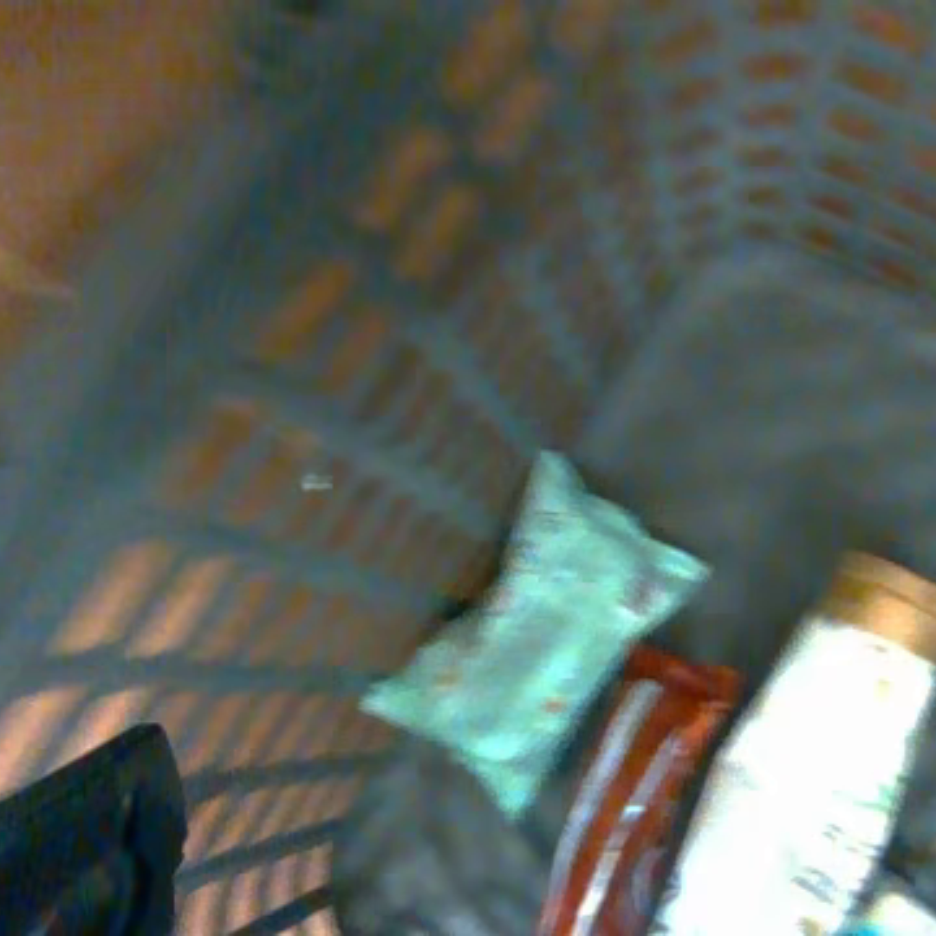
### How far past the fingertips, in the pointing direction, is the red packet at (677,698)?
0.188 m

### How far must I push the gripper forward so the fingertips line up with the pale green packet at (497,685)?
0.179 m

### Find the left/right offset of the red packet at (677,698) relative to the tips of the gripper.
0.037 m right

### Relative to the gripper, how far over to the left or right is the pale green packet at (497,685)?
0.032 m left

